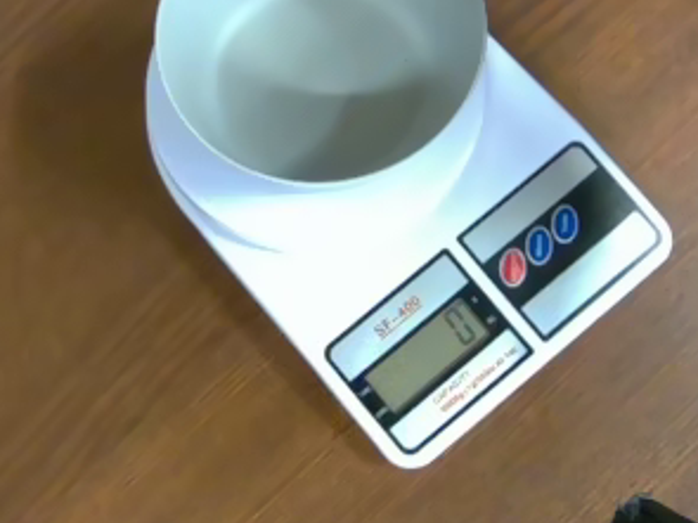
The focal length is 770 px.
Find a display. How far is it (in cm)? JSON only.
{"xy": [453, 334], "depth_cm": 31.6}
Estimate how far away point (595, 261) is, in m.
0.319
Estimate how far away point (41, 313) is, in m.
0.354
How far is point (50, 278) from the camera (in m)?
0.357
